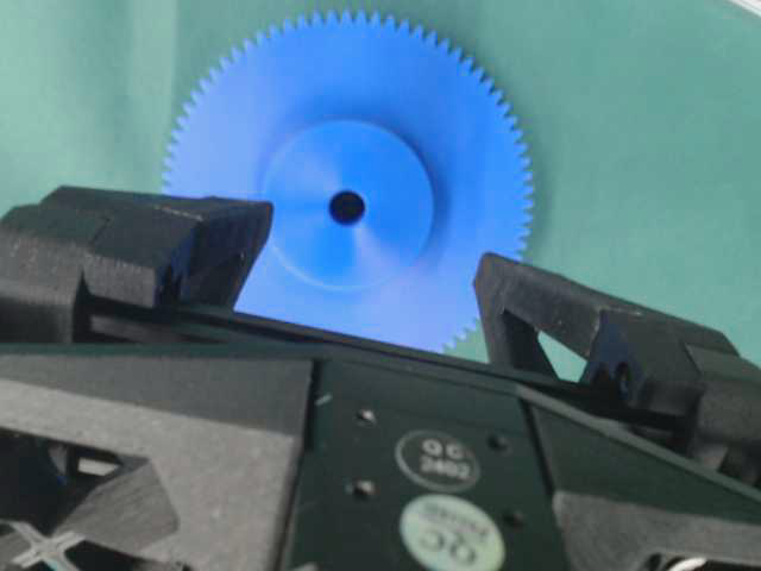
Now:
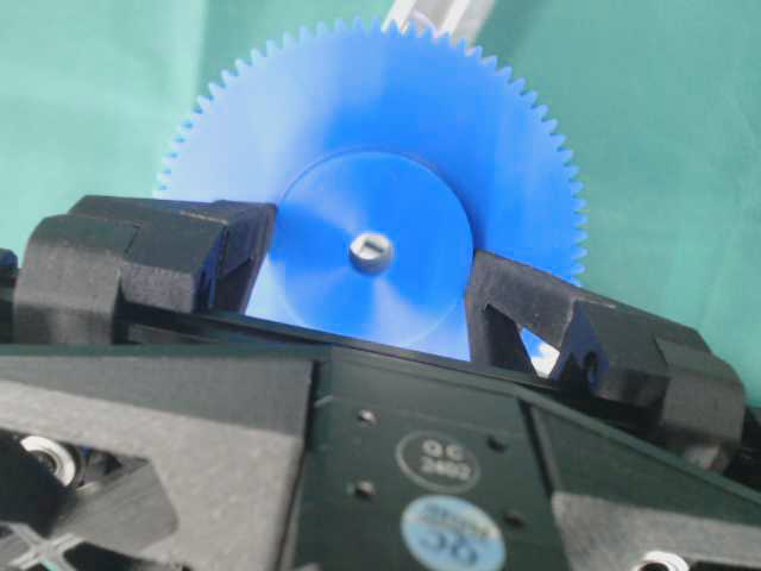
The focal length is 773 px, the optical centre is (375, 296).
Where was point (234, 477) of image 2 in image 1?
moved
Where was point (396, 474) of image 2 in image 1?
moved
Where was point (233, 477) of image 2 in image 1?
moved
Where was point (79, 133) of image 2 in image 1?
out of view
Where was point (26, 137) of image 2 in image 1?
out of view
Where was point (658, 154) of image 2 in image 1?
out of view
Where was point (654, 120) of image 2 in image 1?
out of view
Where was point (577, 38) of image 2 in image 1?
out of view
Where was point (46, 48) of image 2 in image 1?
out of view
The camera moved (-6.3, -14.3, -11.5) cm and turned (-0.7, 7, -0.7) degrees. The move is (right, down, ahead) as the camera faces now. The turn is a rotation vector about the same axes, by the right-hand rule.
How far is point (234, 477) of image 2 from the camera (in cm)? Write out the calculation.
Match in image 1: it moved, so can't triangulate
Depth by eye ~ 8.9 cm
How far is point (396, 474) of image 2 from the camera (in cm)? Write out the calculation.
Match in image 1: it moved, so can't triangulate
Depth by eye ~ 8.5 cm
